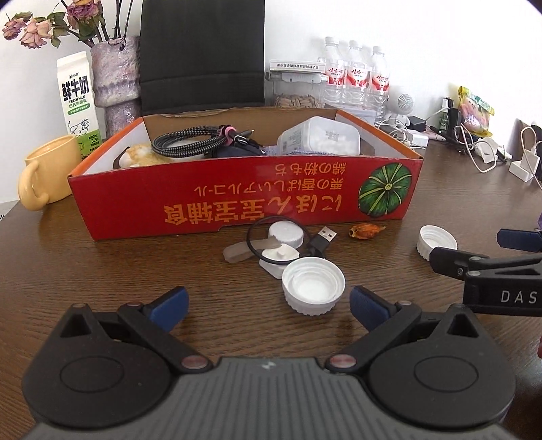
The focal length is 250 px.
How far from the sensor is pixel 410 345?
0.060m

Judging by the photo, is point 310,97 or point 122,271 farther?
point 310,97

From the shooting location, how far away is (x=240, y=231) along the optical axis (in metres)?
0.222

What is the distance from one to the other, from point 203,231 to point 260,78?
14.13 inches

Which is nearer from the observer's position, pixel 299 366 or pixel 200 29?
pixel 299 366

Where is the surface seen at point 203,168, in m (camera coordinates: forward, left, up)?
(0.179, 0.049, 0.043)

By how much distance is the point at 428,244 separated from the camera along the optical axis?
0.612 ft

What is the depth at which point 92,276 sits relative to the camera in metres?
0.170

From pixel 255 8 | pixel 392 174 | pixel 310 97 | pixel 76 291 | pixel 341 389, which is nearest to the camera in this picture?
pixel 341 389

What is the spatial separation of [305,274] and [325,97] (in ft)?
1.623

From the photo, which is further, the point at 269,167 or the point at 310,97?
the point at 310,97

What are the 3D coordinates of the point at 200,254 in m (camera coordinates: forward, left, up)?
(0.198, 0.055, -0.022)

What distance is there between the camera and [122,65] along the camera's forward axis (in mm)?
366

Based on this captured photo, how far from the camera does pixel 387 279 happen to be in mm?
178

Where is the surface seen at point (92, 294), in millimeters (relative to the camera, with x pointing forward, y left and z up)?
(155, 136, -53)

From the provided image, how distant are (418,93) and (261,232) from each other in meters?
0.678

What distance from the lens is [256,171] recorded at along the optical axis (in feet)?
0.614

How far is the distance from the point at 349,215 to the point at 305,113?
22.8cm

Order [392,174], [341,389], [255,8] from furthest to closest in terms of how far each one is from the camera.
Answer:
[255,8] → [392,174] → [341,389]

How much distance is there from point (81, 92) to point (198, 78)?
0.247 metres

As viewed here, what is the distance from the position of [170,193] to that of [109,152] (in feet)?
0.414

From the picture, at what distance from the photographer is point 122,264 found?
0.604ft

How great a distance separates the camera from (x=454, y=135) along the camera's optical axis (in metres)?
0.560
